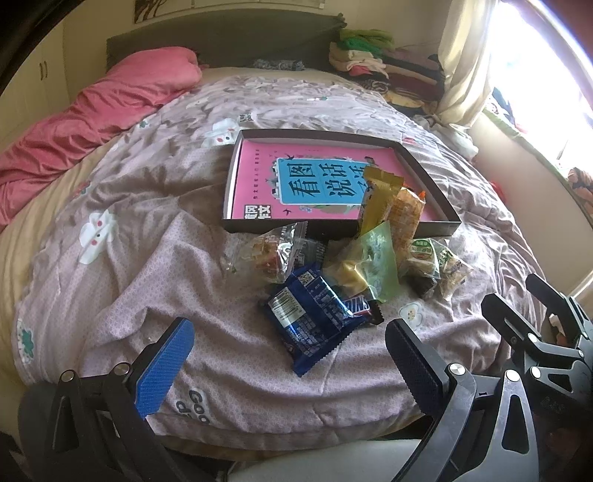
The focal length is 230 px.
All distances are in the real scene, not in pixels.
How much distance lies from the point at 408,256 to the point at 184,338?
0.700 ft

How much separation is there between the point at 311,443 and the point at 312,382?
0.07 metres

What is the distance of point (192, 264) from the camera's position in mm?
192

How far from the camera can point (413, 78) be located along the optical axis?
1221 mm

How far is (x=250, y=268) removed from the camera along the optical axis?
7.49 inches

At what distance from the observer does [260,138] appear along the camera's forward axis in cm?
36.0

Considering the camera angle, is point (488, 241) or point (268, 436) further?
point (488, 241)

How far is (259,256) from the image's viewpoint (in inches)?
7.23

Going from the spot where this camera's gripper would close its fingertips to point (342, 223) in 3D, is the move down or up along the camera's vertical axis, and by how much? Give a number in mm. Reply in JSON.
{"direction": "up", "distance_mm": 66}

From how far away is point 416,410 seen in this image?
16.1 centimetres

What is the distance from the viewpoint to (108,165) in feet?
1.02

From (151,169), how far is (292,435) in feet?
1.18

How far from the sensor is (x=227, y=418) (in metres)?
0.14

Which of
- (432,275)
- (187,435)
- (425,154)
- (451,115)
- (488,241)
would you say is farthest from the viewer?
(451,115)

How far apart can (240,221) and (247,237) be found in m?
0.02

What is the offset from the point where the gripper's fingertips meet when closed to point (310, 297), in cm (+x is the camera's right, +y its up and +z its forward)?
(1.5, 0.1, 4.7)

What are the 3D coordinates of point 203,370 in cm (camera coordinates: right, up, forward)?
(-7.1, -9.3, 15.6)

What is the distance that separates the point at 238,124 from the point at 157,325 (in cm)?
42.6

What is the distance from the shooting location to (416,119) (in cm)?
128.3

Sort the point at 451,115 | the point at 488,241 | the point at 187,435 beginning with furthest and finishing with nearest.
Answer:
the point at 451,115 → the point at 488,241 → the point at 187,435

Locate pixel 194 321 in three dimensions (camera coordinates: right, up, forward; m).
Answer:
(-0.080, -0.055, 0.170)

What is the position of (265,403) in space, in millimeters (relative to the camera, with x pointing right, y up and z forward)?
(-20, -117, 152)

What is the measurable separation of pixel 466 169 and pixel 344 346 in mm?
559

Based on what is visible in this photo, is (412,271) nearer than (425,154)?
Yes

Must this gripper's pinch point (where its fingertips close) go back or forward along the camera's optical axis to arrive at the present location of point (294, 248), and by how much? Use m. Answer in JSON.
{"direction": "forward", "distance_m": 0.064}

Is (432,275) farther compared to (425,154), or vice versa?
(425,154)

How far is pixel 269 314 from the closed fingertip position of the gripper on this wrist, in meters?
0.05
